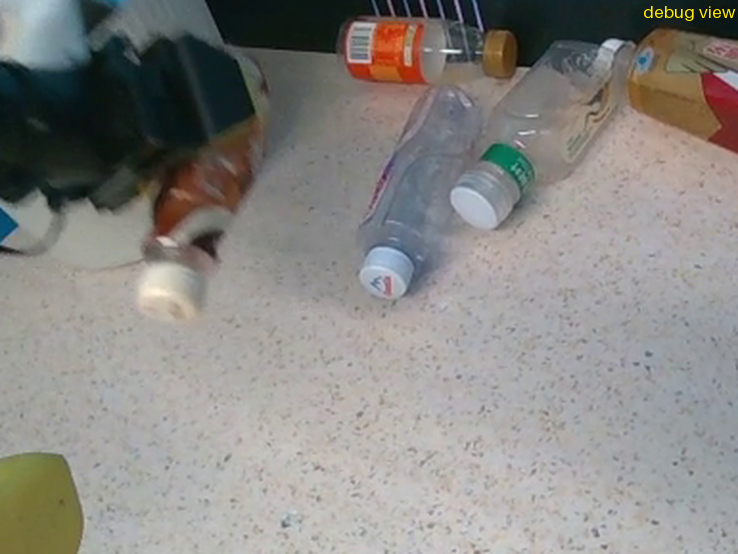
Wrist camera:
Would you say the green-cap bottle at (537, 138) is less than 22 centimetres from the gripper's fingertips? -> nope
